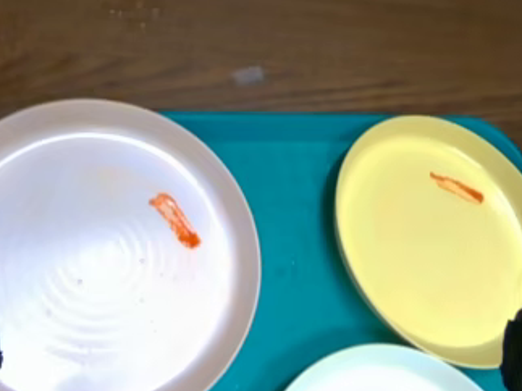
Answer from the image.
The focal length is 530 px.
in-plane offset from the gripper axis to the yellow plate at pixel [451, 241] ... right by 15.2 cm; down by 16.8 cm
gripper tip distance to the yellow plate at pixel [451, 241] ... 34.0 cm
